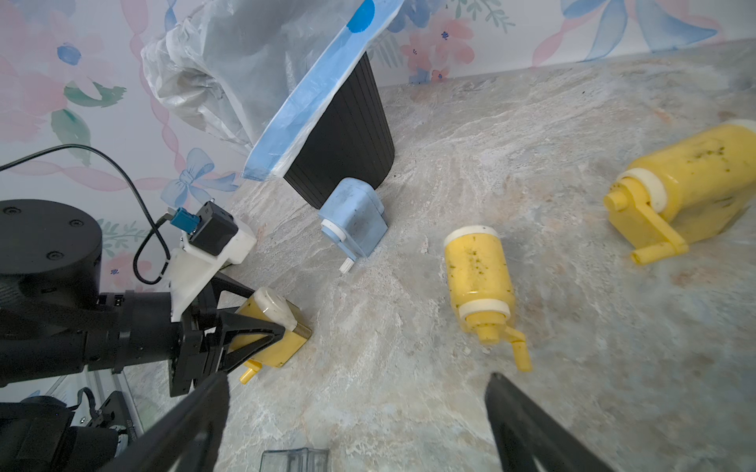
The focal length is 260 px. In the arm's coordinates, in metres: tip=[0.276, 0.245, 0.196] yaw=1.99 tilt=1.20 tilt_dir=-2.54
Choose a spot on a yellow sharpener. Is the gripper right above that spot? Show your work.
Yellow sharpener: pixel (675, 213)
Going straight down, the gripper lands at: (452, 436)
Error right in the image ≈ 0.188 m
Error up in the image ≈ 0.111 m
Image right, in the arm's axes = (cos(yaw), sin(yaw)) = (cos(1.99), sin(1.99)) = (-0.407, 0.913)
Image up, in the arm's axes = (-sin(yaw), cos(yaw)) = (-0.913, -0.407)
Move = error right × image right + error up × image up = 0.188 × (-0.407, 0.913) + 0.111 × (-0.913, -0.407) = (-0.178, 0.126) m
New position = tip + move = (0.276, 0.245) + (-0.178, 0.126) = (0.098, 0.371) m
Length of the move = √((-0.178)² + 0.126²) = 0.218 m
Lined up (within 0.02 m)? 0.218 ≥ 0.02, so no
